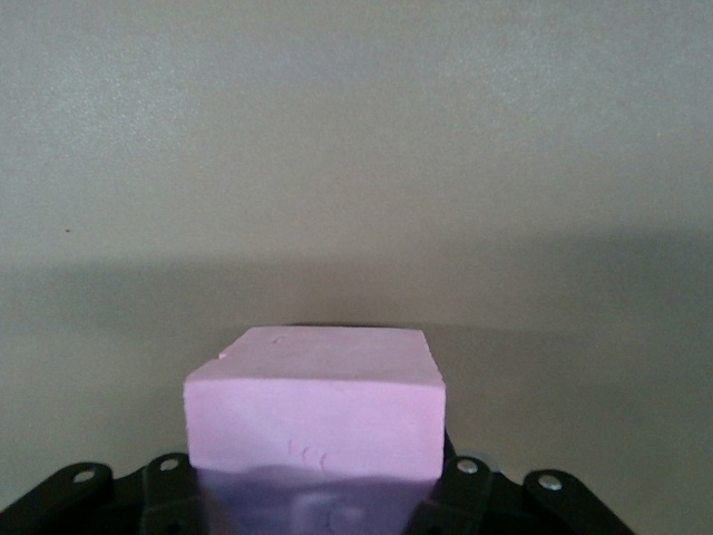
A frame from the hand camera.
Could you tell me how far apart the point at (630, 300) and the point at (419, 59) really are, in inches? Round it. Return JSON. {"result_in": 5}
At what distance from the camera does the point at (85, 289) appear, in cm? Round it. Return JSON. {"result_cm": 17}
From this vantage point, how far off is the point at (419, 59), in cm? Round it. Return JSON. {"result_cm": 15}
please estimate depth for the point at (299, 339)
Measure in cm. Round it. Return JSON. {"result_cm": 14}
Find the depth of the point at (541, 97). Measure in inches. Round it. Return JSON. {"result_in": 6}
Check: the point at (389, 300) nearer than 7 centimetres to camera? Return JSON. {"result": false}
